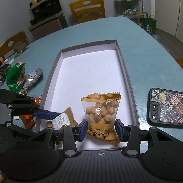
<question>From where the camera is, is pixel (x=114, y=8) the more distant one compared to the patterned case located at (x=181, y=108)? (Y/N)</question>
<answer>Y</answer>
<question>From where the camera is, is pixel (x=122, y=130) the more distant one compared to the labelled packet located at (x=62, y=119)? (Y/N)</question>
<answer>N</answer>
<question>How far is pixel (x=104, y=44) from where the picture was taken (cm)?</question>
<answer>The distance from the camera to pixel (x=104, y=44) is 30.7 cm.</answer>
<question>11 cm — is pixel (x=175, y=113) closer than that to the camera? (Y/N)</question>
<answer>N</answer>
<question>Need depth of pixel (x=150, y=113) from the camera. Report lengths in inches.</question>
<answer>The estimated depth of pixel (x=150, y=113) from the camera is 6.5 in.</answer>
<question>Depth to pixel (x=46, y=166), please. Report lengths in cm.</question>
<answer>The estimated depth of pixel (x=46, y=166) from the camera is 4.0 cm.</answer>
